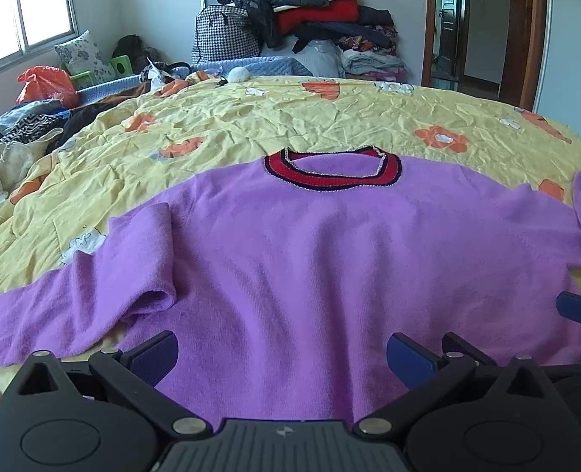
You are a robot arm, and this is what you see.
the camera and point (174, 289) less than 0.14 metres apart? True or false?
False
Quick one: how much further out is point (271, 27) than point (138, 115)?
1.093 metres
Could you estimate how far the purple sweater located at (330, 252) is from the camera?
0.283 metres
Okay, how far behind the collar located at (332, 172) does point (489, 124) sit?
0.167 metres
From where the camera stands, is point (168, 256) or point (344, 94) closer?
Point (168, 256)
